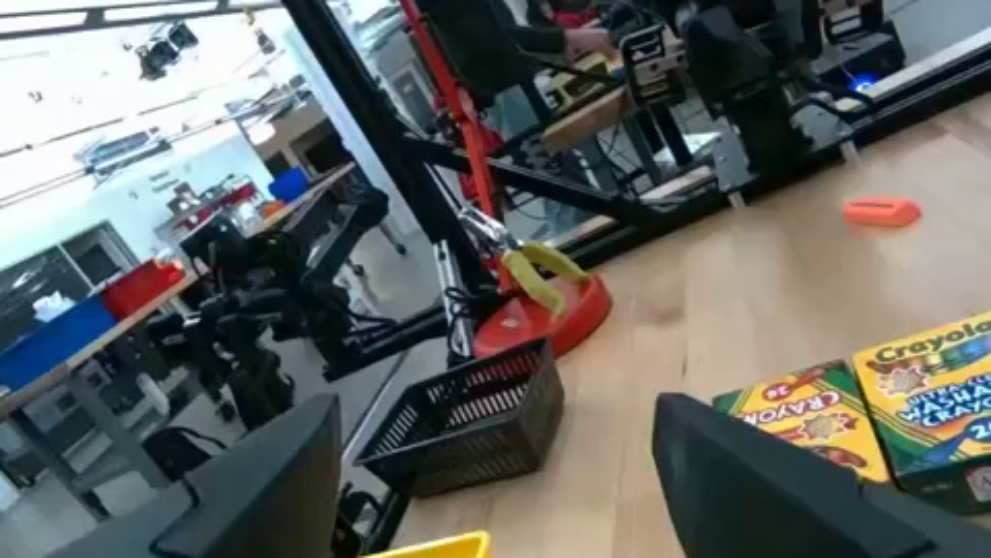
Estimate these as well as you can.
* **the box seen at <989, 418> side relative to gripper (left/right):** right
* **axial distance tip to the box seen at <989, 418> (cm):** 14.2
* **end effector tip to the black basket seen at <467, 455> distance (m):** 0.366
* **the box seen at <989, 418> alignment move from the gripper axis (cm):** 21.0 to the right, 8.0 down
